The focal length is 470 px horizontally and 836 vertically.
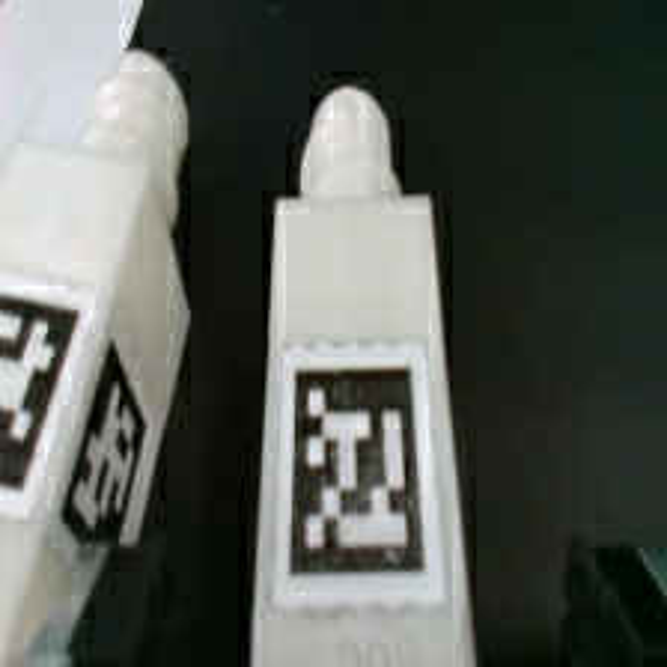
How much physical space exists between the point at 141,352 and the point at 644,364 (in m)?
0.115

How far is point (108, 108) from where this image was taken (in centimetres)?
10.4

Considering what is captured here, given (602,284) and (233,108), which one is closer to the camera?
(602,284)

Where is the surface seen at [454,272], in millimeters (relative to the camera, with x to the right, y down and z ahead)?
(31, -8, 125)

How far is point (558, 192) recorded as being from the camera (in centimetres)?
13.5

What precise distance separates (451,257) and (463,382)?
2.2cm

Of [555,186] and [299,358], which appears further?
[555,186]

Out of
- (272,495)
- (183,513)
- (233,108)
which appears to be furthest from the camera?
(233,108)

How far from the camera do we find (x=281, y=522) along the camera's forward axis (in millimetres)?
68

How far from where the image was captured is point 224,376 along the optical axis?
113mm

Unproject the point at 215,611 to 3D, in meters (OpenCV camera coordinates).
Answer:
(-0.025, 0.032, 0.094)

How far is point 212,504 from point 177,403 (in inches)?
0.70

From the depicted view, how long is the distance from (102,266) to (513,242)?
0.328ft

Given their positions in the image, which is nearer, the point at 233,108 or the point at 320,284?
the point at 320,284

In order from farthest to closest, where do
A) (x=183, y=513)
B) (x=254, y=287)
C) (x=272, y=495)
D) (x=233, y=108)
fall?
(x=233, y=108) > (x=254, y=287) > (x=183, y=513) > (x=272, y=495)

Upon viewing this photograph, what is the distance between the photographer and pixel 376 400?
0.075 meters

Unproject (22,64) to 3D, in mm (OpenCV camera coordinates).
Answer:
(-100, -47, 149)

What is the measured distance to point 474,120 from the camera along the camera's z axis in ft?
0.475

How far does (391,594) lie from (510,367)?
6.3 centimetres

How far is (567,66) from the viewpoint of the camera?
0.154m

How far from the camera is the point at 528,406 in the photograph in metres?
0.111

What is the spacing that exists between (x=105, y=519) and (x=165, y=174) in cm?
4.6

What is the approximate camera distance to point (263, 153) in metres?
0.139
